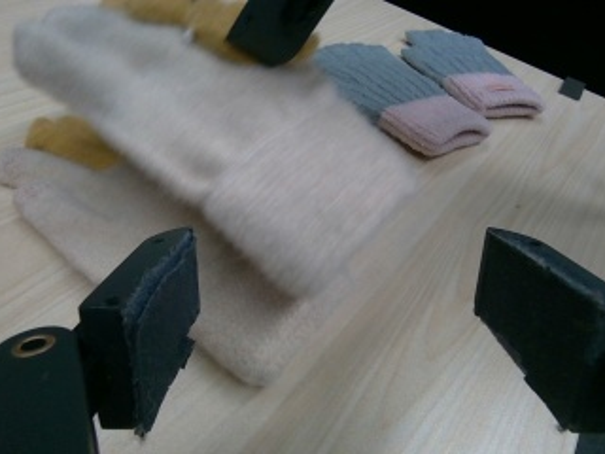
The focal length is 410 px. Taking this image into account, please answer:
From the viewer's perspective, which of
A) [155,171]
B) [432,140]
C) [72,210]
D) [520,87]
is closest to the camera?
[155,171]

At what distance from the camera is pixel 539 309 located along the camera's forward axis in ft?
0.27

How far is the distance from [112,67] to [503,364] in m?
0.21

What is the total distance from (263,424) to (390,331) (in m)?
0.07

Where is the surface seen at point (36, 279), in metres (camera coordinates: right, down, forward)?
(-0.120, 0.023, 0.184)

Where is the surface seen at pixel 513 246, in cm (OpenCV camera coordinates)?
(4.6, 0.4, 9.0)

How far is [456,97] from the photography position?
349 mm

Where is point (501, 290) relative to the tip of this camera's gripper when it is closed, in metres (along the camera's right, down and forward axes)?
(0.035, 0.007, -0.021)

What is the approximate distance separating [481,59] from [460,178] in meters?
0.19

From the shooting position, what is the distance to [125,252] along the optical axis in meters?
0.19

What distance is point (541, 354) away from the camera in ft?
0.27

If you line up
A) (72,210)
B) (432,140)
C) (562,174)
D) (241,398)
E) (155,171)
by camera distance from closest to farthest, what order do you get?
(155,171)
(241,398)
(72,210)
(432,140)
(562,174)

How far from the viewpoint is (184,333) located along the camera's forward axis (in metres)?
0.09

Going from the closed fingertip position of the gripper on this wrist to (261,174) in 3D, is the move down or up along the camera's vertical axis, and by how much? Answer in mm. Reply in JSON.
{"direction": "up", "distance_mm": 25}

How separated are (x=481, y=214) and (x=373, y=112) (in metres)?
0.11

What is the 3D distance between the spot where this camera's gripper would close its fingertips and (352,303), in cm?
9.6

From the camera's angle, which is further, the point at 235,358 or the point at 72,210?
the point at 72,210

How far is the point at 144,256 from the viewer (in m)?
0.08

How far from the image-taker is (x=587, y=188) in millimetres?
305

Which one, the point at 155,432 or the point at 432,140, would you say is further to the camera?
the point at 432,140

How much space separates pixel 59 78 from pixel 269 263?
0.339 feet

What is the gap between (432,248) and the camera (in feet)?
0.78

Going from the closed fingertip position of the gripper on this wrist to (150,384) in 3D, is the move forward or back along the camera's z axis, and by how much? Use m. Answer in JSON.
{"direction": "back", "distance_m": 0.039}

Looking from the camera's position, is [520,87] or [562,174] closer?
[562,174]

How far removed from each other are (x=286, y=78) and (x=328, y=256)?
68mm

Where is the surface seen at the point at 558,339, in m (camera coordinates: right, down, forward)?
(0.048, 0.021, 0.077)

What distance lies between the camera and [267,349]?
0.16m
